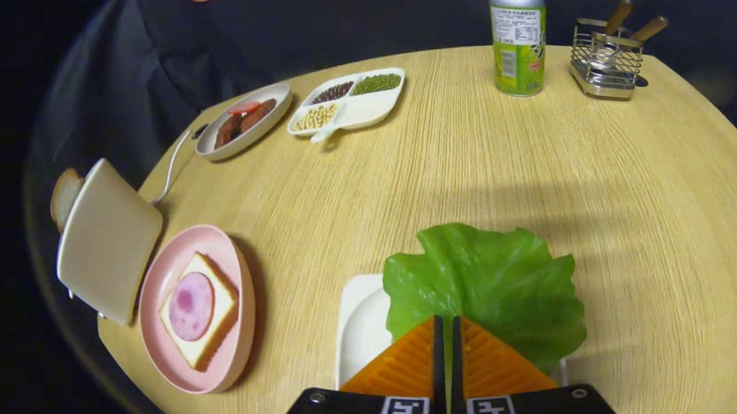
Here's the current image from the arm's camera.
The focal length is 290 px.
> What is the depth value of the white tray seen at (358, 325)?
A. 22 in
B. 4 in
C. 13 in
D. 7 in
D
> How far away from the viewer does pixel (660, 109) sit?
A. 14 in
B. 7 in
B
> Am I right that the wooden table seen at (669, 229) is closer to the camera than the green-labelled bottle seen at (517, 33), or not?
A. No
B. Yes
B
